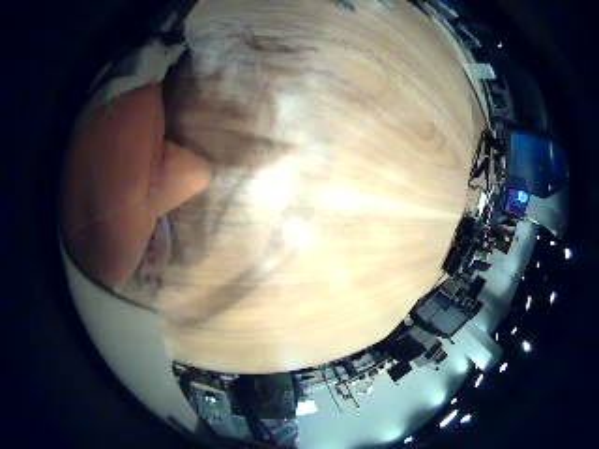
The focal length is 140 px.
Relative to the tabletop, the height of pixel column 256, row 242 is 0.0 cm.
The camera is 6.8 cm above the tabletop.
